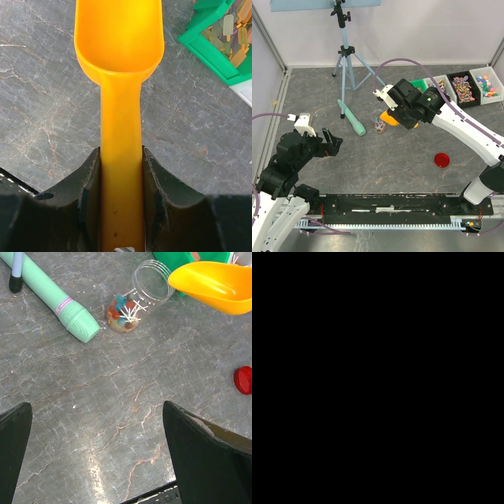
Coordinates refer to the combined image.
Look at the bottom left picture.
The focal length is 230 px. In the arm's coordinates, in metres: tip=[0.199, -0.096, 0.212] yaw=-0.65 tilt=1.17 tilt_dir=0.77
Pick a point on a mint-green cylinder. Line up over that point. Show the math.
Mint-green cylinder: at (50, 297)
Going straight down, the gripper lands at: (51, 426)
Offset right in the image ≈ -0.014 m
Offset up in the image ≈ 0.193 m
Image right, in the arm's axes = (cos(yaw), sin(yaw)) = (cos(-0.65), sin(-0.65)) = (0.796, -0.605)
Image up, in the arm's axes = (-sin(yaw), cos(yaw)) = (0.605, 0.796)
Move = offset right × image right + offset up × image up = -0.014 × (0.796, -0.605) + 0.193 × (0.605, 0.796) = (0.106, 0.162) m
New position = tip + move = (0.199, -0.096) + (0.106, 0.162) = (0.305, 0.066) m
Length of the move = √(0.106² + 0.162²) = 0.194 m
Lined up to begin with (within 0.02 m)? 0.194 ≥ 0.02, so no
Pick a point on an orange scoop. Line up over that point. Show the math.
Orange scoop: at (235, 286)
Going straight down, the gripper lands at: (51, 426)
Offset right in the image ≈ 0.196 m
Offset up in the image ≈ 0.163 m
Image right, in the arm's axes = (cos(yaw), sin(yaw)) = (cos(-0.65), sin(-0.65)) = (0.796, -0.605)
Image up, in the arm's axes = (-sin(yaw), cos(yaw)) = (0.605, 0.796)
Move = offset right × image right + offset up × image up = 0.196 × (0.796, -0.605) + 0.163 × (0.605, 0.796) = (0.255, 0.011) m
New position = tip + move = (0.199, -0.096) + (0.255, 0.011) = (0.454, -0.085) m
Length of the move = √(0.255² + 0.011²) = 0.255 m
Lined up to begin with (within 0.02 m)? 0.255 ≥ 0.02, so no
